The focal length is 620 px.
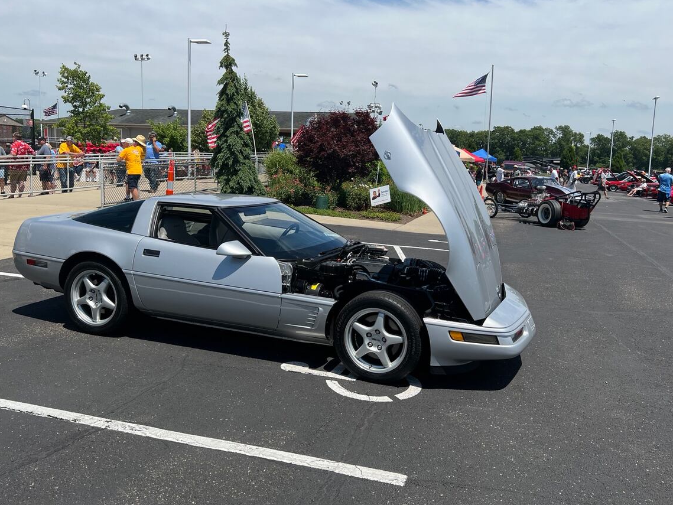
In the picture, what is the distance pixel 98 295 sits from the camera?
5.59 m

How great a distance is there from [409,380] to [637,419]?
5.38 feet

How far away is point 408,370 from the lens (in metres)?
4.54

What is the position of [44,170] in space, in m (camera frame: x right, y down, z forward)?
(-8.38, -2.36, 17.81)

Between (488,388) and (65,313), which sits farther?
(65,313)

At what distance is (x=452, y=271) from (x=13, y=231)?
9570 millimetres

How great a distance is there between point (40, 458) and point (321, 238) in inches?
123

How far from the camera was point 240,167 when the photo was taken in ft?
61.5

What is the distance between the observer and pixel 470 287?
175 inches

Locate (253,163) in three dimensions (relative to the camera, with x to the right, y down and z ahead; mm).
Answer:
(-2698, -2897, 20138)

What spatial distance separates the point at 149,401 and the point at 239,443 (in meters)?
0.93

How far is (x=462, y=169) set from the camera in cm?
544

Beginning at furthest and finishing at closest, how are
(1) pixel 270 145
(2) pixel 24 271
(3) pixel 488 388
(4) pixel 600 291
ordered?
(1) pixel 270 145, (4) pixel 600 291, (2) pixel 24 271, (3) pixel 488 388

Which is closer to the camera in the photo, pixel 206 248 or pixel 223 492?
pixel 223 492

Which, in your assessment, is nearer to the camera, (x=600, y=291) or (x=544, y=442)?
(x=544, y=442)

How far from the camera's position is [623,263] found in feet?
36.2

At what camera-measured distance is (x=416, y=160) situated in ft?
14.9

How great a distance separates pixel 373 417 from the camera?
415cm

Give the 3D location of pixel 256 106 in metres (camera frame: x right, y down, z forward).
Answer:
(-5.74, -10.45, 44.07)

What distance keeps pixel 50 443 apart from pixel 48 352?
1.73 m

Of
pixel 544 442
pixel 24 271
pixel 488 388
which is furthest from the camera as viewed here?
pixel 24 271

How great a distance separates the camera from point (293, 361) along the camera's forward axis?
16.9ft

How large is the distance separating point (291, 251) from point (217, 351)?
3.53ft
